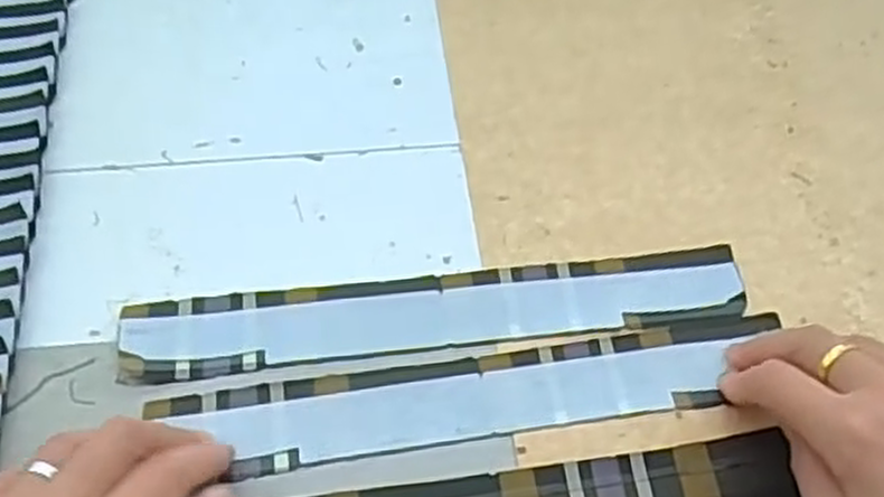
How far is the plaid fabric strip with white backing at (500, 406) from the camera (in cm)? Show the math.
Endpoints: (144, 414), (780, 322)
True span ≈ 25.7 cm
Span in the image = √((780 - 144)² + (414 - 322)²) = 643 px
Focal length ≈ 900 px
Distance from the camera = focal length × true span / span in the image = 900 × 25.7 / 643 = 36.0 cm
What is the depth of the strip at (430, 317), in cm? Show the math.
Endpoints: (119, 348), (740, 278)
True span ≈ 26.4 cm
Span in the image = √((740 - 119)² + (348 - 278)²) = 625 px
Distance from the camera = focal length × true span / span in the image = 900 × 26.4 / 625 = 38.0 cm
